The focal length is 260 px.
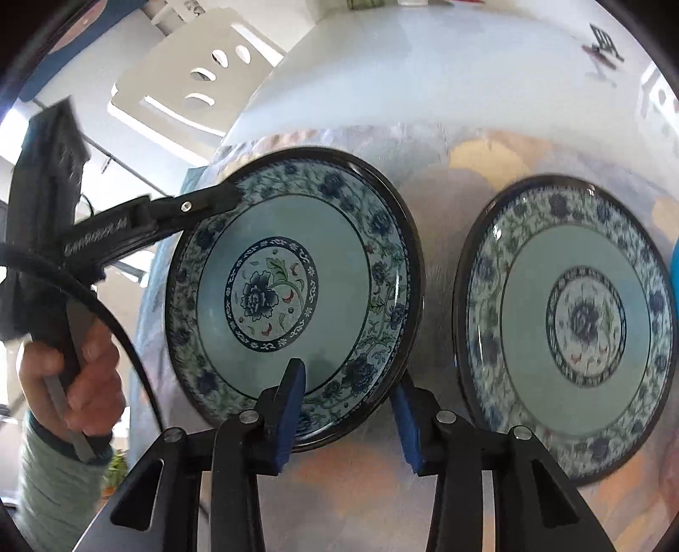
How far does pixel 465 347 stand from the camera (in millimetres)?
109

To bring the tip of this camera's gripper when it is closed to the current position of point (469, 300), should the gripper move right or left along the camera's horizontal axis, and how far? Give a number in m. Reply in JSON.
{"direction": "right", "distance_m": 0.059}

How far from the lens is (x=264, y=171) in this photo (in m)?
0.137

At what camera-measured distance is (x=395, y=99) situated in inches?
6.98

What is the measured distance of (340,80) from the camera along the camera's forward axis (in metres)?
0.212

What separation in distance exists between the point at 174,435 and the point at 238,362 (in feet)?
0.260

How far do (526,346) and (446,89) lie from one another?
225 millimetres

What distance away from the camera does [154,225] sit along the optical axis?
0.085 m

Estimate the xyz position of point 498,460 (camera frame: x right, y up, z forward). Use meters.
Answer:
(0.050, -0.050, 0.061)

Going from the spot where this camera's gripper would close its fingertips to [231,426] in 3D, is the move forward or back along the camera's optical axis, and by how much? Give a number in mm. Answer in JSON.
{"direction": "back", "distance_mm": 58}

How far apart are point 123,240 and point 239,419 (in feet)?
0.258

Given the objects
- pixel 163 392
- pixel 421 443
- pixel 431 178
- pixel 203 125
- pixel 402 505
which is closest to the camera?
pixel 421 443

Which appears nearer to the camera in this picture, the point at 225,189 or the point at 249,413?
the point at 249,413

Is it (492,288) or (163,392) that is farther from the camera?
(163,392)

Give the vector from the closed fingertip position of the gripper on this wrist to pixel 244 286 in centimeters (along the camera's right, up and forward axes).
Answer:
(-5.9, 4.6, 2.0)

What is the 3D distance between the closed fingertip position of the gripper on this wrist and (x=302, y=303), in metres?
0.042

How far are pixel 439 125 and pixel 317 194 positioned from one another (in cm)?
11.4

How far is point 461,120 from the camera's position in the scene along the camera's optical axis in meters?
0.152

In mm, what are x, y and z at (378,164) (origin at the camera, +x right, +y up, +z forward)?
(25, 92, 157)

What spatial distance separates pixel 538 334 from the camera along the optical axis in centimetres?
10.4

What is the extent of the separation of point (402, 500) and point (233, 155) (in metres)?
0.297

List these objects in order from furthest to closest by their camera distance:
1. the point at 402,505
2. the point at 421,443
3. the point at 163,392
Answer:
the point at 163,392, the point at 402,505, the point at 421,443

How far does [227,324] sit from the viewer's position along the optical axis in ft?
0.487

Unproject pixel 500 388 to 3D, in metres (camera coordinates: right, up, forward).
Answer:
(0.075, -0.041, 0.102)

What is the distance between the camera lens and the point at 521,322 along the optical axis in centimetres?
10.7

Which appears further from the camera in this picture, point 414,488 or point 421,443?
point 414,488

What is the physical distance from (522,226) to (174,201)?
178 mm
